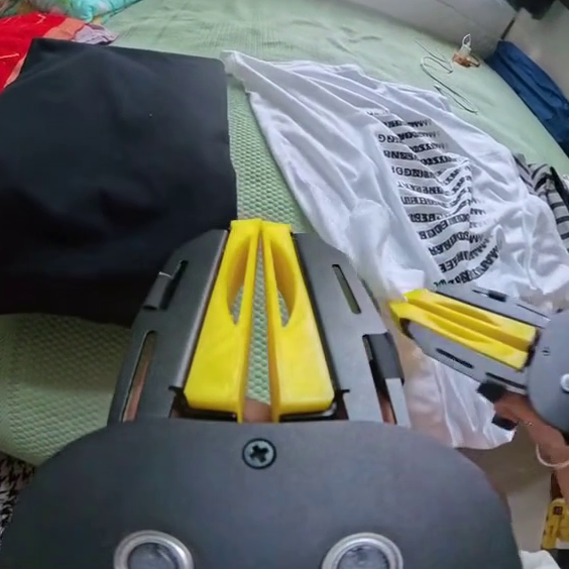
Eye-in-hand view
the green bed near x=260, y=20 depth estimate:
60.5 centimetres
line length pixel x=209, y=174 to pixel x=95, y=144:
12.1 centimetres
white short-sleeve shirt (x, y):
x=390, y=171
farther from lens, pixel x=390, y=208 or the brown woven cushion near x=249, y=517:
Brown woven cushion not found
